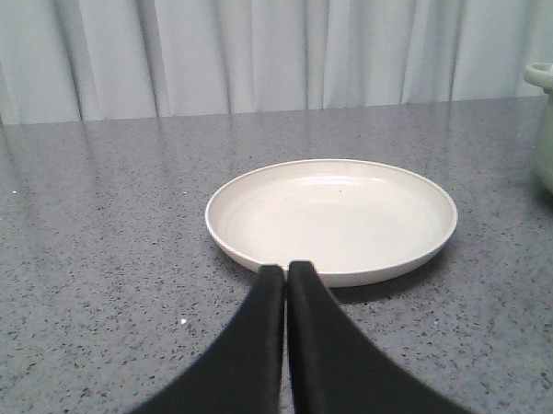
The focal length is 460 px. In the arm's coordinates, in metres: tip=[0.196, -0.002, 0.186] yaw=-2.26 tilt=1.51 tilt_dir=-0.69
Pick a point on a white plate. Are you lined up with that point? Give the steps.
White plate: at (331, 216)
Going straight down, the gripper lands: below the picture
Error right in the picture ≈ 0.042 m
Error up in the picture ≈ 0.247 m
Picture right, in the arm's axes = (cos(yaw), sin(yaw)) = (cos(-2.26), sin(-2.26)) = (-0.636, -0.772)
Picture up, in the arm's axes = (-sin(yaw), cos(yaw)) = (0.772, -0.636)
Move = error right × picture right + error up × picture up = 0.042 × (-0.636, -0.772) + 0.247 × (0.772, -0.636) = (0.164, -0.190) m
Target = tip + move = (0.196, -0.002) + (0.164, -0.190) = (0.360, -0.192) m
Length of the move = √(0.164² + (-0.190)²) = 0.251 m
Lined up (within 0.02 m)? 0.251 ≥ 0.02, so no
